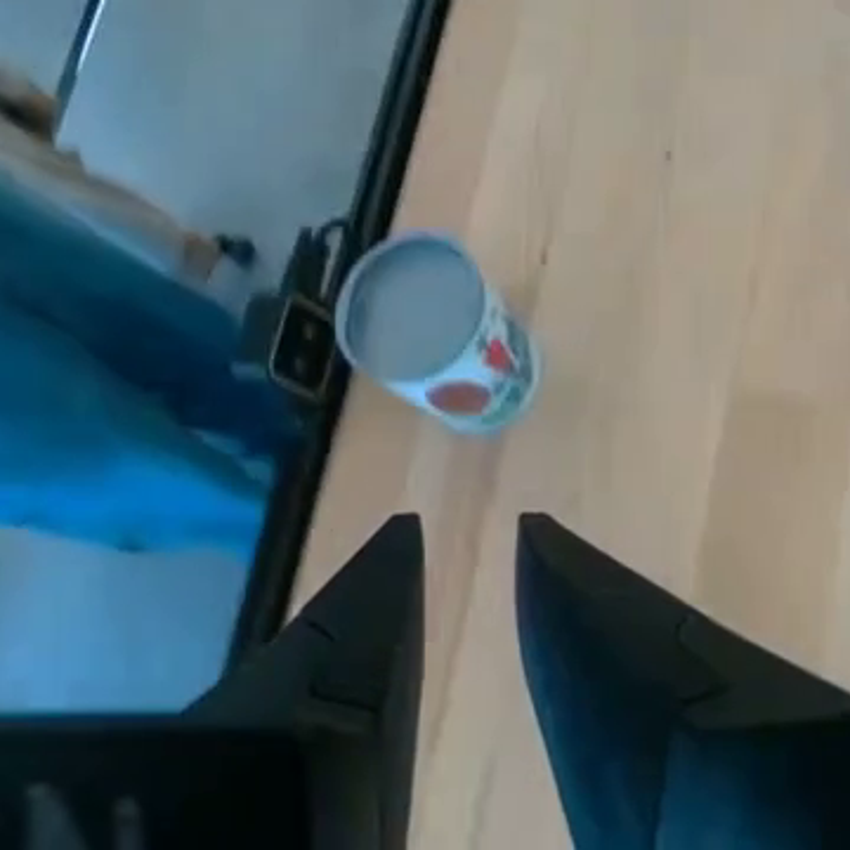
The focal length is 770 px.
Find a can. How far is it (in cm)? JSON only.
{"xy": [435, 338], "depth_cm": 30.8}
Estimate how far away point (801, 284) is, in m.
0.323
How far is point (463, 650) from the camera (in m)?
0.347
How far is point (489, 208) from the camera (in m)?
0.407
